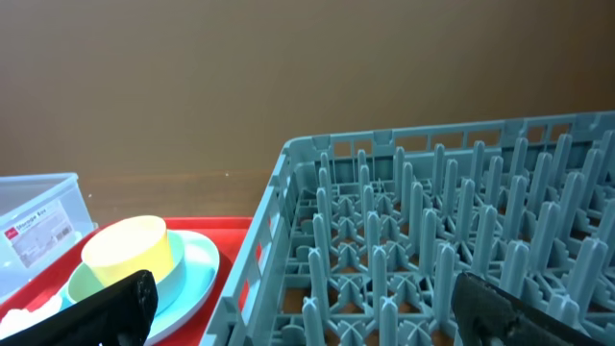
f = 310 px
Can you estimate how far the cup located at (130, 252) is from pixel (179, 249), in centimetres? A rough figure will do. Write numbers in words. Six centimetres.
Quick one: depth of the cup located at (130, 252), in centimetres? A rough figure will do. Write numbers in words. Twenty-eight centimetres.
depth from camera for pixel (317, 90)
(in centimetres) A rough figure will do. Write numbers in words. Fifty-eight centimetres.
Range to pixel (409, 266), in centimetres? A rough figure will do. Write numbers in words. Thirty-three centimetres.
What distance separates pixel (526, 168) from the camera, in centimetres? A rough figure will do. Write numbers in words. Forty-five centimetres.
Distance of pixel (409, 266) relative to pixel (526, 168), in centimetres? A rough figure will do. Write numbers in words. Twenty-six centimetres.
